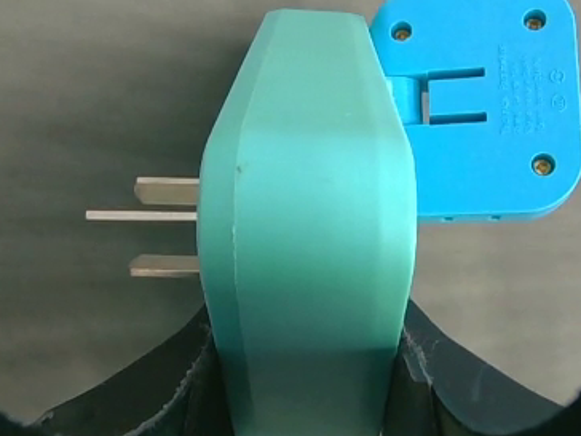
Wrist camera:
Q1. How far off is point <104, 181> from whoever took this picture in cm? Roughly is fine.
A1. around 17 centimetres

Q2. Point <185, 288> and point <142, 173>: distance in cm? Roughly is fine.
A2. around 3 centimetres

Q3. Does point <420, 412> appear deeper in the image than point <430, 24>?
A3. no

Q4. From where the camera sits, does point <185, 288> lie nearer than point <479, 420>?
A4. no

